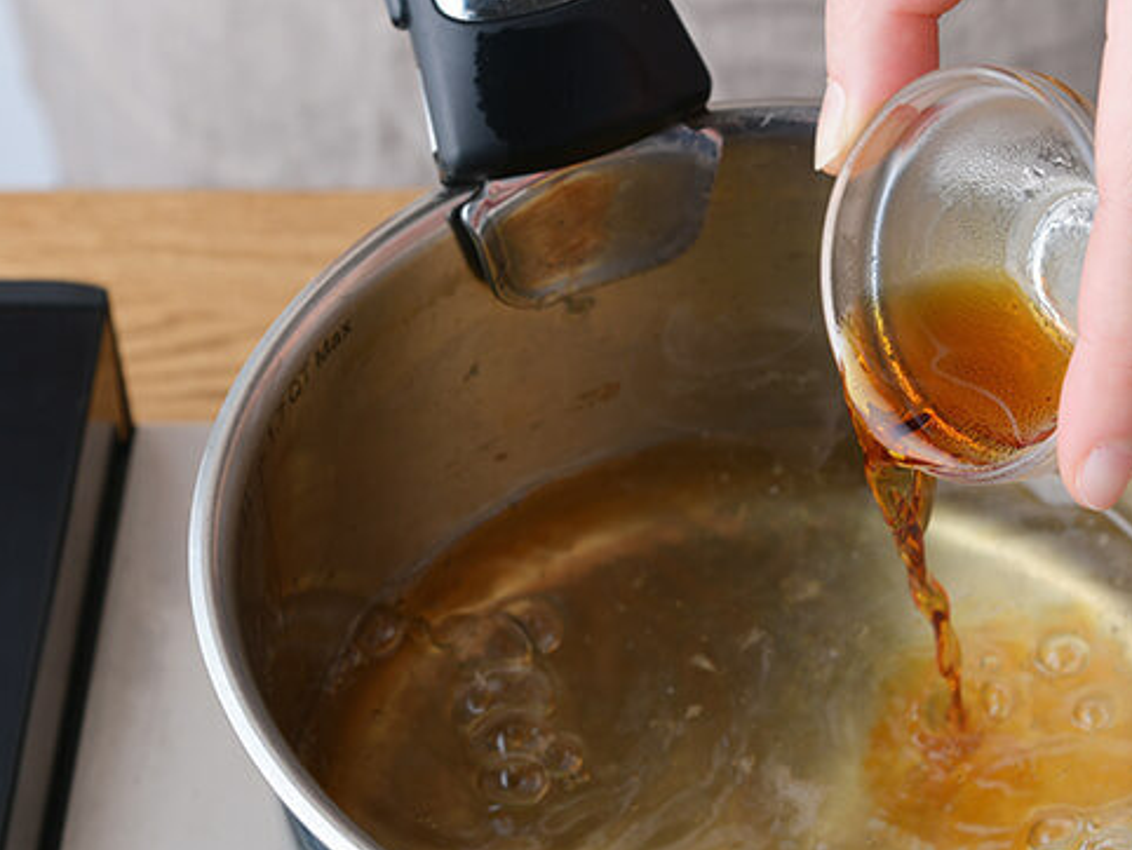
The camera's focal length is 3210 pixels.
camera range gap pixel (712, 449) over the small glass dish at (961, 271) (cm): 9
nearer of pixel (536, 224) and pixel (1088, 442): pixel (1088, 442)
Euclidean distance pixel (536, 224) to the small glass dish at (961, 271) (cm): 7
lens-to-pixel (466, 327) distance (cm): 50
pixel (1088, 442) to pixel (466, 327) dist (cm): 14
